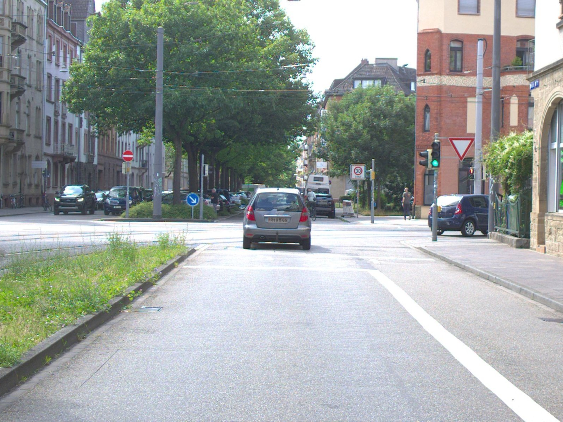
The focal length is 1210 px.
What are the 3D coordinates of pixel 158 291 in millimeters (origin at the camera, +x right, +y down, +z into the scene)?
(-1840, 1199, 18050)

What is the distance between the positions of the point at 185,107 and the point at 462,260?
3636 cm

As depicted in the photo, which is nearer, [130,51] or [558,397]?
[558,397]

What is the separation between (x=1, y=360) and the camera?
962 cm

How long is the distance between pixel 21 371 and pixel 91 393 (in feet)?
2.50

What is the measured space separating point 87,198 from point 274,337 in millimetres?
59973

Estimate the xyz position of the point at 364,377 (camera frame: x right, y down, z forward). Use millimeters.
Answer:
(699, 1389, 10137)

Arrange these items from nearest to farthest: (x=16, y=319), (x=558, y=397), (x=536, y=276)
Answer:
(x=558, y=397) → (x=16, y=319) → (x=536, y=276)

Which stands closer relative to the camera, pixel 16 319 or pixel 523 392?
pixel 523 392

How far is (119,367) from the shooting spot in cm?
1041

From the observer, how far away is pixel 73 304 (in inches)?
551

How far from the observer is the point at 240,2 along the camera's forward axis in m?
64.9

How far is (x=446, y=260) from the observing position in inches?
1081

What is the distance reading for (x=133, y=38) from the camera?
62.9 m

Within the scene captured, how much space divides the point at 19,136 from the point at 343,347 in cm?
7010

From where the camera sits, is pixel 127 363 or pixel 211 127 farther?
pixel 211 127

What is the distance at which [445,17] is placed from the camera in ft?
227

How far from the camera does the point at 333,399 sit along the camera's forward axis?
8.97m

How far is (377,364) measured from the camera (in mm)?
10994

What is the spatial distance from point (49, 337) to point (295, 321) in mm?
3673

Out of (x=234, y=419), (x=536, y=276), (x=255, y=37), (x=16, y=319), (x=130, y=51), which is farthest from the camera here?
(x=255, y=37)

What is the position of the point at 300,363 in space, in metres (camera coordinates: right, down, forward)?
(0.17, 1.35, 10.72)

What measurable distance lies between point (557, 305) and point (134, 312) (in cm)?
617
